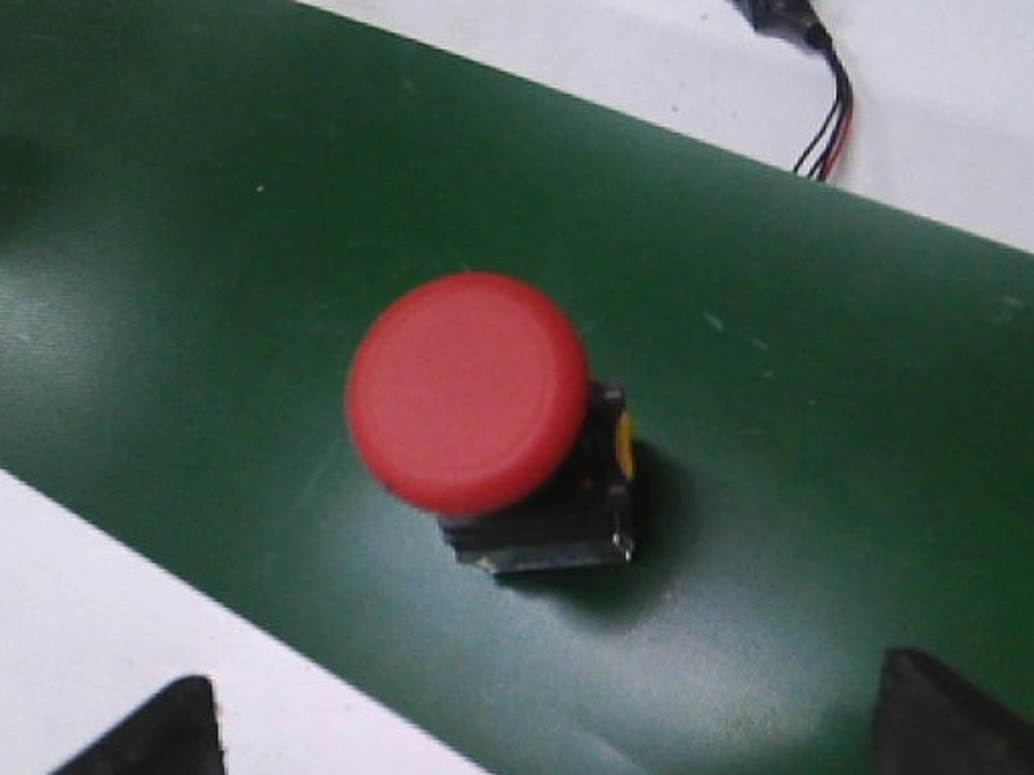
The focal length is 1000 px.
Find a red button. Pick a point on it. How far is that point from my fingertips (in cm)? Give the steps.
Where the fingertips would meet: pixel (564, 741), depth ~ 11.7 cm
Red button: pixel (470, 378), depth ~ 15.2 cm
Ahead = object depth - fingertip depth = 15.2 - 11.7 = 3.5 cm
Right of the fingertips ~ -1.3 cm
Down from the fingertips ~ -4.5 cm
Straight-line distance = sqrt(ahead**2 + right**2 + down**2) = sqrt(3.5**2 + (-1.3)**2 + (-4.5)**2) = 5.8 cm
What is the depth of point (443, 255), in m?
0.243
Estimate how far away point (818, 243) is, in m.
0.223
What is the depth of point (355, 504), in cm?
22.8
